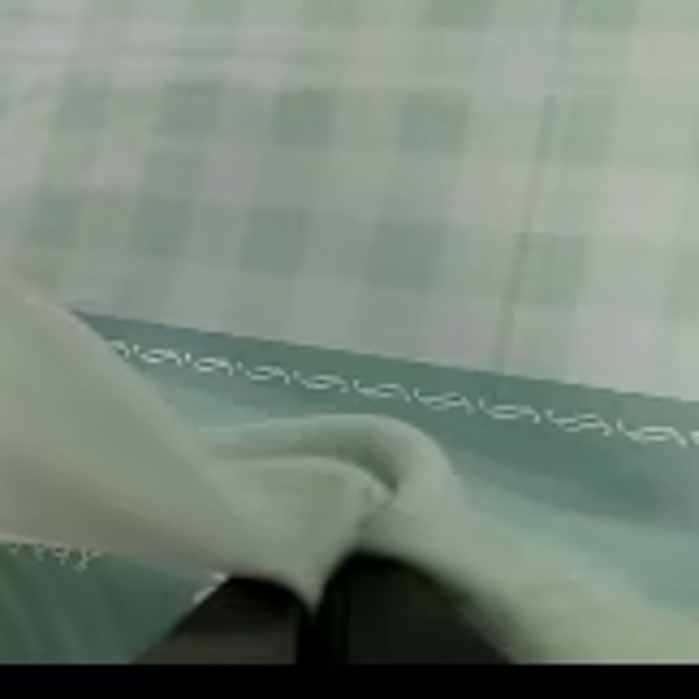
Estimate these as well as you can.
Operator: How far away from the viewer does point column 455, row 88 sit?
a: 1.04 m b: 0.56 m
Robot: b
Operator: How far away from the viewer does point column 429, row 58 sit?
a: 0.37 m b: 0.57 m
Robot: b
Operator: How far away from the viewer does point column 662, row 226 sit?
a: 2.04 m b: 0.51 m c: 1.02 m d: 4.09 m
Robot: b
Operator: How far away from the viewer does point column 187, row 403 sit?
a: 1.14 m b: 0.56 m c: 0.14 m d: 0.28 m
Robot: b
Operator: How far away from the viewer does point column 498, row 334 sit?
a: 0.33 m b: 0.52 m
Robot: b
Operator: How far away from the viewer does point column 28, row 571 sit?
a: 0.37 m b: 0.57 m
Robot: b
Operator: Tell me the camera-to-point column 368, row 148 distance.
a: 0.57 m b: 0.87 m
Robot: a
